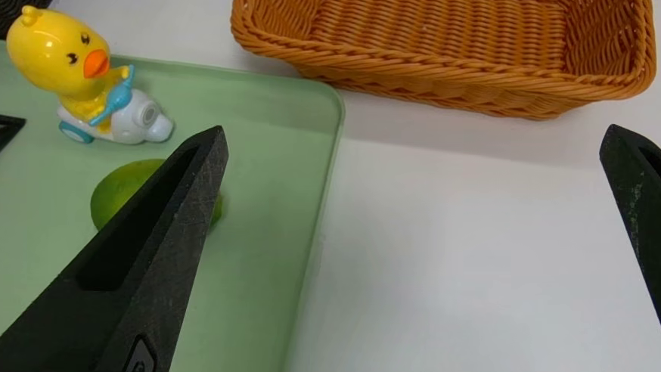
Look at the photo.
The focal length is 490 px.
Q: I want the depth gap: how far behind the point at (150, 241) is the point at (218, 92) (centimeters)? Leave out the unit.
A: 34.4
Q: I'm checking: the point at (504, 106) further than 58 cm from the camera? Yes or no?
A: No.
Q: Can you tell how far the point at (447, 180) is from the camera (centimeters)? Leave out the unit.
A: 37.7
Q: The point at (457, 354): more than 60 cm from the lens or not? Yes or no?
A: No.
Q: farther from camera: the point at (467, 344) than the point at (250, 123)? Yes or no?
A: No.
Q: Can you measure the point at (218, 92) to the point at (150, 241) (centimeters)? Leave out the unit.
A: 36.2
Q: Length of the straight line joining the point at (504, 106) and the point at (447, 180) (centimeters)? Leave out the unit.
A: 7.4
